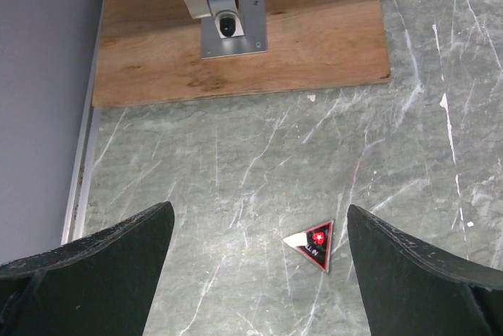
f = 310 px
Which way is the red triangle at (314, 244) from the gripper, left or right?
Pretty sure it's right.
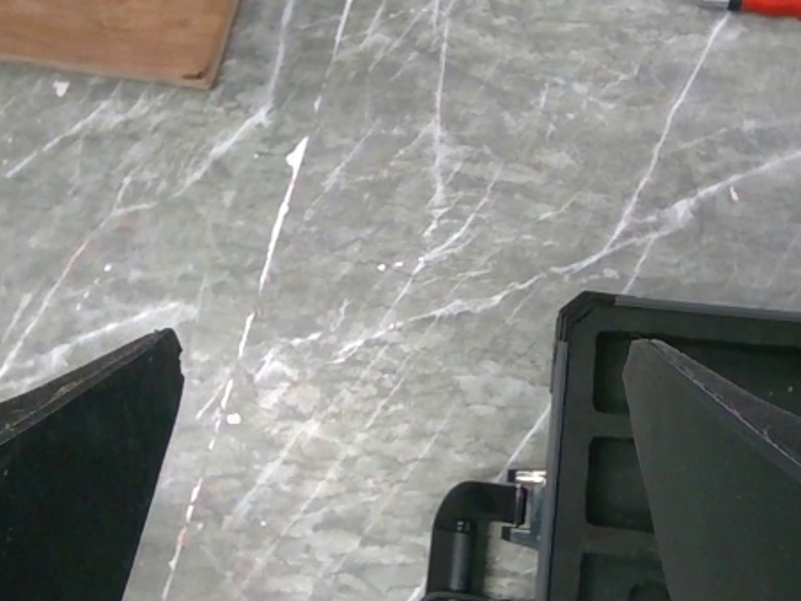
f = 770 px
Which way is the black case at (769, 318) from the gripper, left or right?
Pretty sure it's right.
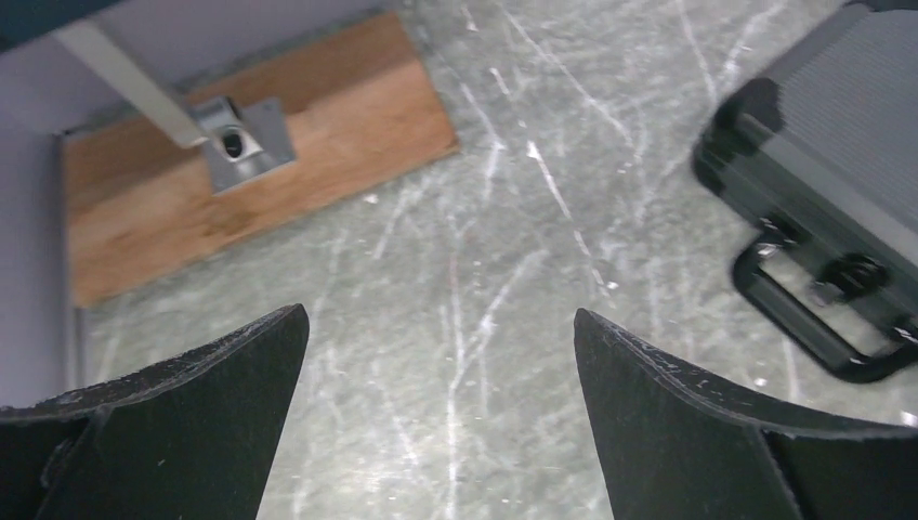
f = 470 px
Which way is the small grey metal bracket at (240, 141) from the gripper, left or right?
Pretty sure it's left.
